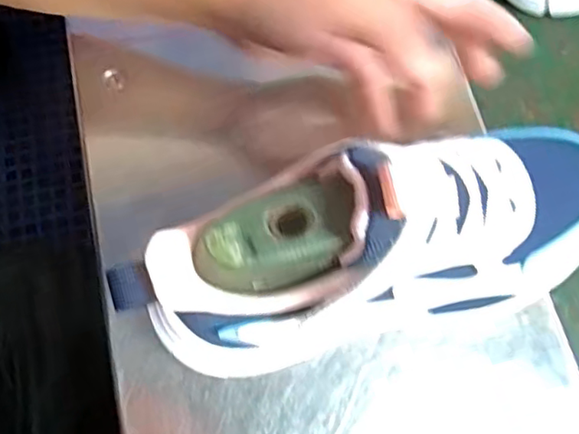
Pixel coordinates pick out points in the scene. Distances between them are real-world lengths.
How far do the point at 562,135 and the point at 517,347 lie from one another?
0.114 meters

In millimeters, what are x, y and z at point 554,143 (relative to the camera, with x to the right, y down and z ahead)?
(134, -38, 309)

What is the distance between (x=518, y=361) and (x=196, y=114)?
254mm

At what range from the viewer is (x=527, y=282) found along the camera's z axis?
303 millimetres

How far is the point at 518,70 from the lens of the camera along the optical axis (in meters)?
0.403

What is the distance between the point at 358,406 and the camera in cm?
31.6

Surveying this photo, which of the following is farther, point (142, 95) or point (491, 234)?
point (142, 95)

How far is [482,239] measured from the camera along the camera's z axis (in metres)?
0.266

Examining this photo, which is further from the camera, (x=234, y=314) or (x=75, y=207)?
(x=75, y=207)

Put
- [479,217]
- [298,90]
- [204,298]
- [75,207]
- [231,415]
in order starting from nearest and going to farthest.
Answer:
[204,298]
[479,217]
[231,415]
[298,90]
[75,207]

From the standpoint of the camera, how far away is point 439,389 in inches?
12.73

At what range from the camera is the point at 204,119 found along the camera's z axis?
41.2 cm

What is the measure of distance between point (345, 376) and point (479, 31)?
0.625 feet

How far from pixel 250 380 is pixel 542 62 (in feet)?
0.940

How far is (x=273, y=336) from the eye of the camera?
0.871ft

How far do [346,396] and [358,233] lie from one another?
0.460 ft

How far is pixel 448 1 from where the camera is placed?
282mm

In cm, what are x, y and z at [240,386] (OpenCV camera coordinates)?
(-2.6, 8.8, 31.1)

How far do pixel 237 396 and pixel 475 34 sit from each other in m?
0.223

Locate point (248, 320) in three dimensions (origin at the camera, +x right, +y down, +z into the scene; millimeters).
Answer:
(-17, 42, 246)

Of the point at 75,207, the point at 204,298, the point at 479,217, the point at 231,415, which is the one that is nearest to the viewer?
the point at 204,298

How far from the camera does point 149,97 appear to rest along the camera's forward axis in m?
0.413

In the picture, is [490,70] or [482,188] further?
[490,70]
